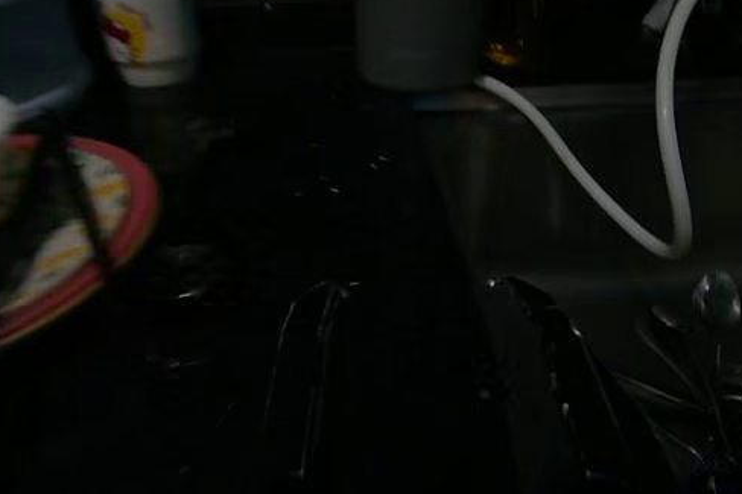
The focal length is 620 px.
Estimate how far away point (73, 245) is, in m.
0.281
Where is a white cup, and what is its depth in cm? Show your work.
Location: (149, 20)
Endpoints: (104, 35), (196, 27)
Span in the image = √((196 - 104)² + (35 - 27)²) = 92 px
Real span ≈ 7.6 cm
Distance = focal length · real span / span in the image = 620 · 7.6 / 92 = 51.2 cm
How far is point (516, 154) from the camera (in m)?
0.555
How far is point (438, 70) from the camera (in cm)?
51.2
